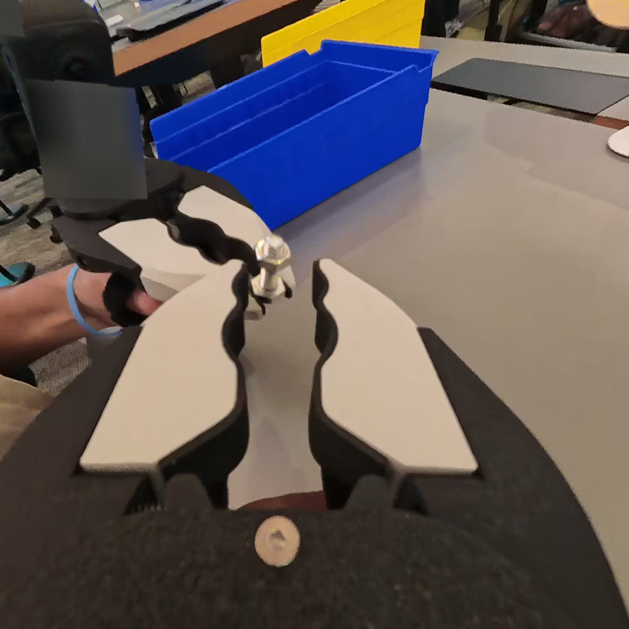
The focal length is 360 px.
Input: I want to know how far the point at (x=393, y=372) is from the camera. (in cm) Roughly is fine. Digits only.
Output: 8
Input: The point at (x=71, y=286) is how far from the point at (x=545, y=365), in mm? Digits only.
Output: 342
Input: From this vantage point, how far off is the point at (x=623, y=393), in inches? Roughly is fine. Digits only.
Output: 9
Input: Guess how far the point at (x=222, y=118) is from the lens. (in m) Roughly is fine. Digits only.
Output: 0.47
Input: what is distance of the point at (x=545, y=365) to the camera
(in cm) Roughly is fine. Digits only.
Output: 25
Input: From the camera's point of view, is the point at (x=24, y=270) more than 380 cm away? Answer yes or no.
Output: no
